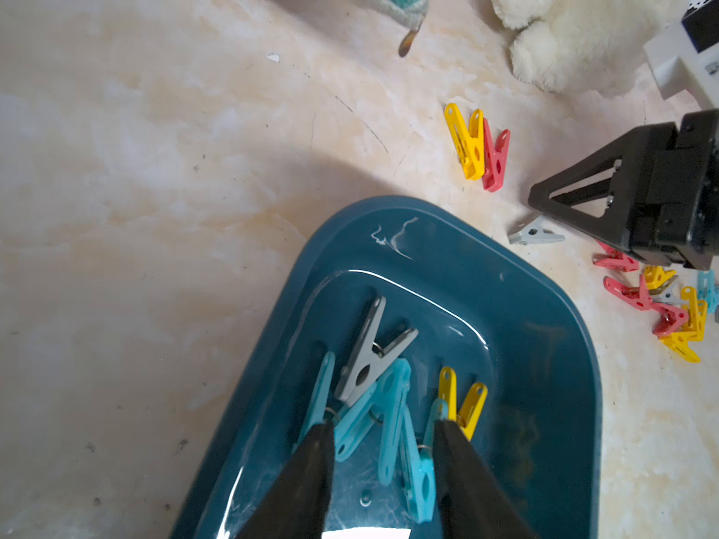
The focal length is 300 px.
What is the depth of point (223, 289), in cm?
14.7
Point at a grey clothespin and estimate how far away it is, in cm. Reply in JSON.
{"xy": [528, 234], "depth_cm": 23.6}
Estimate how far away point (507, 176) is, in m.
0.255
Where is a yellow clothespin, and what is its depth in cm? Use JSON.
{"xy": [468, 141], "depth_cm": 22.5}
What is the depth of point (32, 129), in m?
0.128
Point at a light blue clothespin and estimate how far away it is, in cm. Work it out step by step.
Position in the image: (384, 397)
Edge pixels: (341, 412), (402, 423)
Apparent size = √((402 - 341)² + (423 - 412)²) = 62 px
Real size ≈ 3.1 cm
Distance = focal length · real size / apparent size = 300 · 3.1 / 62 = 15.0 cm
